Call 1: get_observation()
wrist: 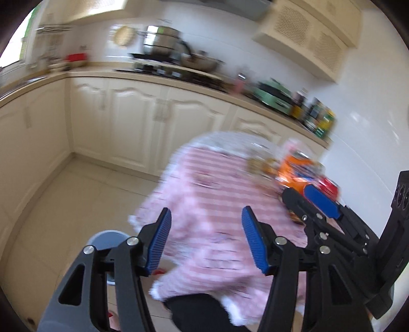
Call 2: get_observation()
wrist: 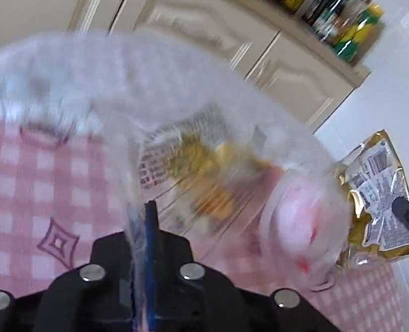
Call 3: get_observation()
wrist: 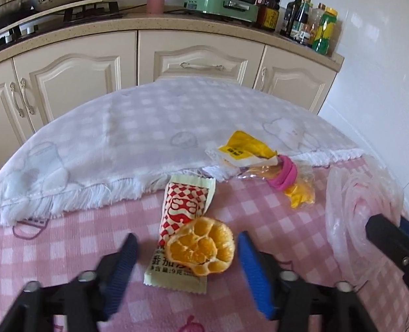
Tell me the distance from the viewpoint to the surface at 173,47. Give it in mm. 515 millimetres
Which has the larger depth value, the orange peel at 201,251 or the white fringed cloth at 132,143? The white fringed cloth
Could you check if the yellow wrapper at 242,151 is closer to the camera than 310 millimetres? Yes
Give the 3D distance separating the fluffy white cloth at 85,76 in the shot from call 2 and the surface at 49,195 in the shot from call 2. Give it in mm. 129 millimetres
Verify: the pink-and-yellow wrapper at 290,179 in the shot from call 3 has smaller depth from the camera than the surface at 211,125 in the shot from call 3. Yes
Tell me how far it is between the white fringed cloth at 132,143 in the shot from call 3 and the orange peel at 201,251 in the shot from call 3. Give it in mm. 115 millimetres
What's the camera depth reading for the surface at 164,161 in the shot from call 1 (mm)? 1077 millimetres
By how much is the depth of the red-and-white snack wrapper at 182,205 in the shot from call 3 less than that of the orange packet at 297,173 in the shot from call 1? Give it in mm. 205 millimetres
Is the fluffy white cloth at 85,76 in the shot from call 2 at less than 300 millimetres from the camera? Yes
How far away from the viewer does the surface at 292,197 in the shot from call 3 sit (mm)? 157 millimetres
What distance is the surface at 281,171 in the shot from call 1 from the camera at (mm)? 373 millimetres
